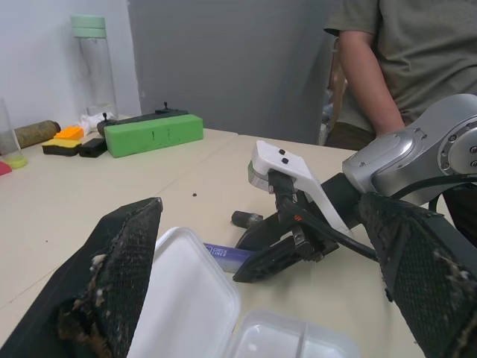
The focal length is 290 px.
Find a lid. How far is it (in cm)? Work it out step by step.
Pixel: (88, 26)
Edge pixels: (88, 16), (88, 37)
Span in the image = 37 - 16 = 21 px
Actual span ≈ 4.3 cm
Depth = focal length · actual span / span in the image = 290 · 4.3 / 21 = 59.4 cm
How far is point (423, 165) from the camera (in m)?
0.215
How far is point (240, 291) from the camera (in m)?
0.264
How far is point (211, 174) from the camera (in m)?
0.496
